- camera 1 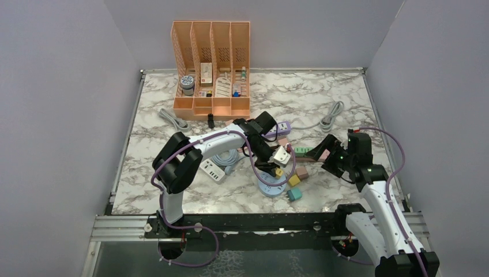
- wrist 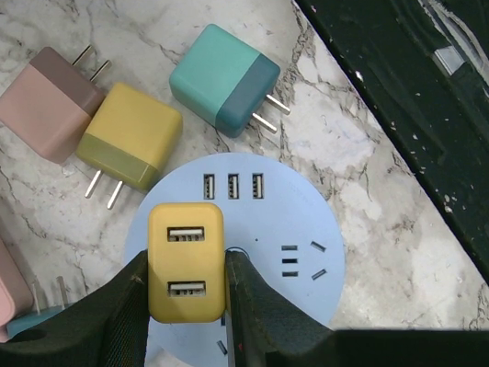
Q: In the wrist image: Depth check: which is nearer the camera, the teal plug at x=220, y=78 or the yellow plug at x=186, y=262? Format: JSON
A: {"estimate": "yellow plug"}
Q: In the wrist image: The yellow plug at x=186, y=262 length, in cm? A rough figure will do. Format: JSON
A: {"estimate_cm": 4}
